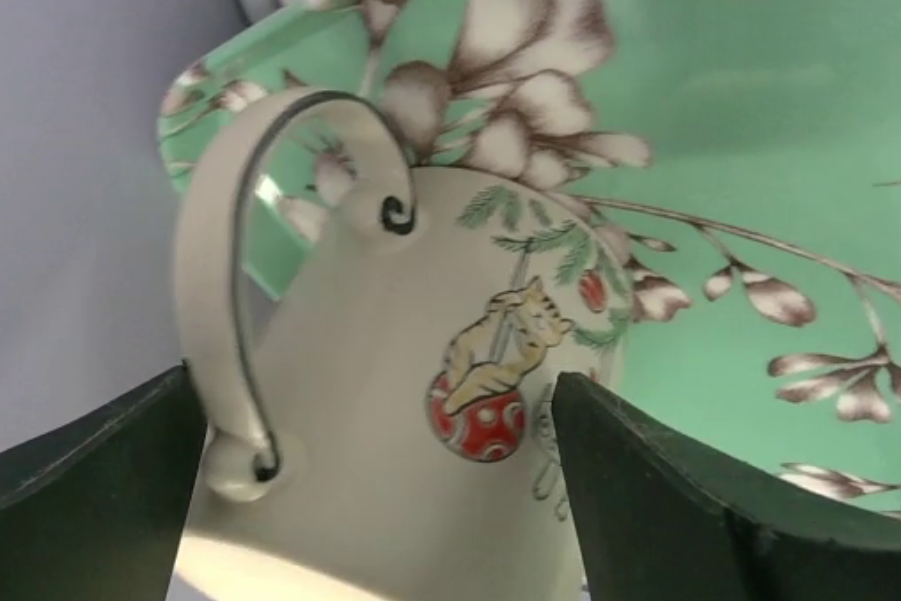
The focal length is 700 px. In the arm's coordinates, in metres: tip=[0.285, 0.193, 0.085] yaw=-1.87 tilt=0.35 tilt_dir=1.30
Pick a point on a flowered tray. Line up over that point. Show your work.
Flowered tray: at (713, 57)
Where the gripper would land: (377, 384)
Gap right in the picture ≈ 0.048 m
Gap up in the picture ≈ 0.047 m
Picture right, in the arm's axes = (cos(yaw), sin(yaw)) = (cos(-1.87), sin(-1.87)) = (-0.295, -0.956)
Picture up, in the arm's axes = (-sin(yaw), cos(yaw)) = (0.956, -0.295)
Move = gap right × picture right + gap up × picture up = 0.048 × (-0.295, -0.956) + 0.047 × (0.956, -0.295) = (0.031, -0.060) m
New position = tip + move = (0.285, 0.193) + (0.031, -0.060) = (0.316, 0.133) m
Distance to move = √(0.031² + (-0.060)²) = 0.068 m
Already lined up (within 0.02 m)? 0.068 ≥ 0.02, so no
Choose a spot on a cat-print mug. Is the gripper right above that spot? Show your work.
Cat-print mug: at (378, 518)
Where the gripper would land: (377, 384)
Gap right in the picture ≈ 0.012 m
Gap up in the picture ≈ -0.001 m
Picture right, in the arm's axes = (cos(yaw), sin(yaw)) = (cos(-1.87), sin(-1.87)) = (-0.295, -0.956)
Picture up, in the arm's axes = (-sin(yaw), cos(yaw)) = (0.956, -0.295)
Move = gap right × picture right + gap up × picture up = 0.012 × (-0.295, -0.956) + (-0.001) × (0.956, -0.295) = (-0.004, -0.011) m
New position = tip + move = (0.285, 0.193) + (-0.004, -0.011) = (0.281, 0.182) m
Distance to move = √((-0.004)² + (-0.011)²) = 0.012 m
Lined up (within 0.02 m)? 0.012 < 0.02, so yes
